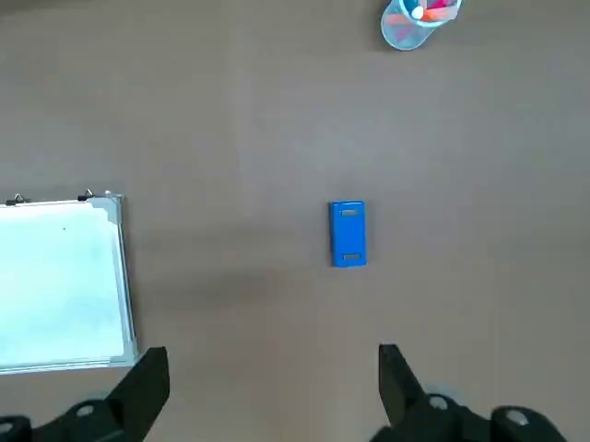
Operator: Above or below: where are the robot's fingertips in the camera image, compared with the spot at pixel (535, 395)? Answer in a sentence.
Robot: The robot's fingertips appear above the spot at pixel (535, 395) in the camera image.
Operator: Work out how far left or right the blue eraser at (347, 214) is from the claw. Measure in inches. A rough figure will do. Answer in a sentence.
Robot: For the fingers to line up with the blue eraser at (347, 214), the hand should shift 3 inches right.
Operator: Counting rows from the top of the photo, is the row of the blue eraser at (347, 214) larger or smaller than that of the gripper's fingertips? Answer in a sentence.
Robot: The row number is smaller for the blue eraser at (347, 214).
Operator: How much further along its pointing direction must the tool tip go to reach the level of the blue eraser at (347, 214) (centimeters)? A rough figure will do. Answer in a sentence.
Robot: The approach-axis offset between the TCP and the blue eraser at (347, 214) is 43 centimeters.
